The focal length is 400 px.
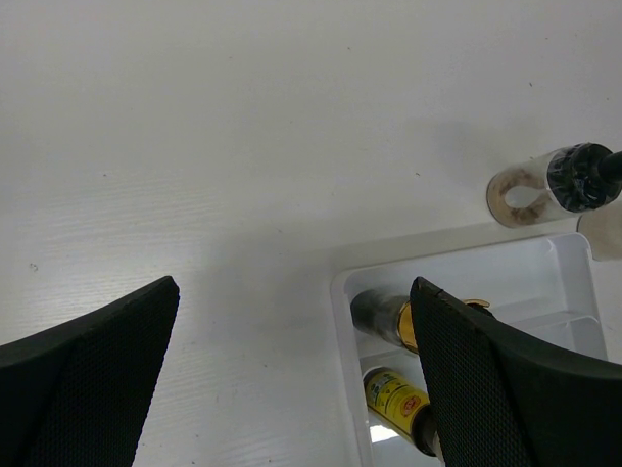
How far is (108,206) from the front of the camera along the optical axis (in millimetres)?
352

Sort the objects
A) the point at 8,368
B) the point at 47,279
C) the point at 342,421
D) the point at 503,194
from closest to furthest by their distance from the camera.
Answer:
the point at 8,368 → the point at 47,279 → the point at 342,421 → the point at 503,194

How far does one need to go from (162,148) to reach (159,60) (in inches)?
3.35

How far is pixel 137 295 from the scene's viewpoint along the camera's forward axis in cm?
12.0

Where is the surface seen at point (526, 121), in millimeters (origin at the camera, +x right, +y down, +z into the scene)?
(247, -129, 459)

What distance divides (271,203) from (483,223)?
23.0cm

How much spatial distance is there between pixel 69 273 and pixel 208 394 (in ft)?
0.53

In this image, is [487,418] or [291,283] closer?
[487,418]

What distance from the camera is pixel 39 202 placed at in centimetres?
34.0

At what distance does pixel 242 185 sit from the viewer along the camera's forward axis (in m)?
0.38

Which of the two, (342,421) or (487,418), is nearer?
(487,418)

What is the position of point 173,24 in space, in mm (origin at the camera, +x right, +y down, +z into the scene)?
(-132, -201, 382)

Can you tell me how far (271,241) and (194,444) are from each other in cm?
19.1

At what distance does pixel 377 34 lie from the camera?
16.89 inches

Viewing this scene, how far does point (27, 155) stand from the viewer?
1.123 feet

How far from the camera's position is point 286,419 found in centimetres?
36.6

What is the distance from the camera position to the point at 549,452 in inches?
2.47

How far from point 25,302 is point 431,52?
46.6cm

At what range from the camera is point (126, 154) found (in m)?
0.36

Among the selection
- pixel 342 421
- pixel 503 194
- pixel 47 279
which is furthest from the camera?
pixel 503 194

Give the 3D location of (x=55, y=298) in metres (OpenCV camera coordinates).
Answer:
(-0.217, 0.056, 0.335)

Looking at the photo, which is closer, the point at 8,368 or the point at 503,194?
the point at 8,368

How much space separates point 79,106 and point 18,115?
0.05m
